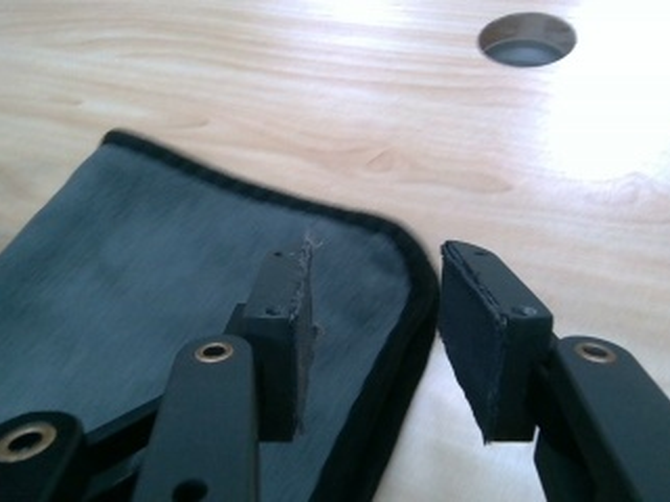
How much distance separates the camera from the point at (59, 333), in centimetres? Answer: 19.4 centimetres
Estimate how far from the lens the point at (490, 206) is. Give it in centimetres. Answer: 18.9 centimetres
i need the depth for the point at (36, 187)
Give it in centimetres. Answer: 25.4 centimetres
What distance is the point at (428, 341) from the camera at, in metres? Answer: 0.162 metres
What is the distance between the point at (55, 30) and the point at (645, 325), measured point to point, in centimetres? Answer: 43.0 centimetres
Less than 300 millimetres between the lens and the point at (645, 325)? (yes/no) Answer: Yes
